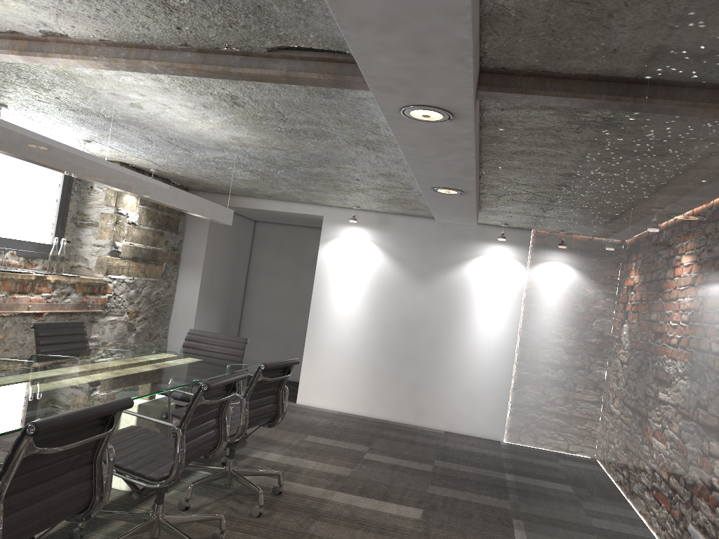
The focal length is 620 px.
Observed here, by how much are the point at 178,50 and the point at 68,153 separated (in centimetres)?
68

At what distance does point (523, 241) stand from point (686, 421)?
523 cm

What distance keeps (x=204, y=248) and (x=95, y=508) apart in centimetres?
503

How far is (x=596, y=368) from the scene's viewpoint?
6.99 feet

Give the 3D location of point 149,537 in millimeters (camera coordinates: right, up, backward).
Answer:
(-997, -1270, -2952)

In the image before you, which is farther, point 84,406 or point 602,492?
point 84,406

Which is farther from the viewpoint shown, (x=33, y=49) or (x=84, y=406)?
(x=33, y=49)

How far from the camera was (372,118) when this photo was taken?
3079mm

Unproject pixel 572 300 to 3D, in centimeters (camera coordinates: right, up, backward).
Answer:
(99, -14, -289)

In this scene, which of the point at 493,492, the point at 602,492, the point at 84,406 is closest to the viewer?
the point at 602,492

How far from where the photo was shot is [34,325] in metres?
3.69

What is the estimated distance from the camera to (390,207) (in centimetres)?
615

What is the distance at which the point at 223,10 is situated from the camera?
205 centimetres

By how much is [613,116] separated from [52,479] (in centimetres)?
239

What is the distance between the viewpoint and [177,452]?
2.51 metres

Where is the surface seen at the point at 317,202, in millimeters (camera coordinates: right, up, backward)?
(-448, 707, -6564)

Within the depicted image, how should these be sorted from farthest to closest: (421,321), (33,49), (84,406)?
(421,321)
(33,49)
(84,406)

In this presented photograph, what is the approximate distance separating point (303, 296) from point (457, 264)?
2465mm

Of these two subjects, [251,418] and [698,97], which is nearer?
[698,97]

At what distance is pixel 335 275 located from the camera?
665cm

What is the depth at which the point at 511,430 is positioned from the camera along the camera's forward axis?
5.42m

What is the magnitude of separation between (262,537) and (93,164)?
1.99 m

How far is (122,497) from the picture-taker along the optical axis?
3.39 m
